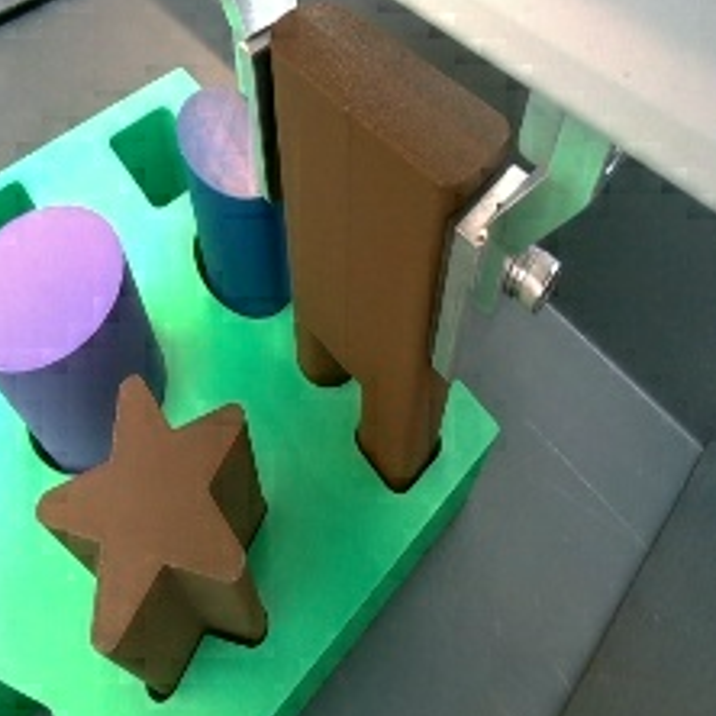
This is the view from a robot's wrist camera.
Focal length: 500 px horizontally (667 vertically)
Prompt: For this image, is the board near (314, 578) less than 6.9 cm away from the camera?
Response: no

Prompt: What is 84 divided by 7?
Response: 12

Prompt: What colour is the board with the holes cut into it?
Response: Green

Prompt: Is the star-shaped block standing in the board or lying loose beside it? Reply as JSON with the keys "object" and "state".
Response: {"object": "star-shaped block", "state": "standing in the board"}

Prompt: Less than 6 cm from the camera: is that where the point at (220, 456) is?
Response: no

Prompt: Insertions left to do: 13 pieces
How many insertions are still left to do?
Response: 13 pieces

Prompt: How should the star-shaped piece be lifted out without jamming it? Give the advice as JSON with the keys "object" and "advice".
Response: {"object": "star-shaped piece", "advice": "Grip it firmly by its sides and pull it along the direction of its hole, without twisting."}

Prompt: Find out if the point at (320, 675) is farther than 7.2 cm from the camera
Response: yes

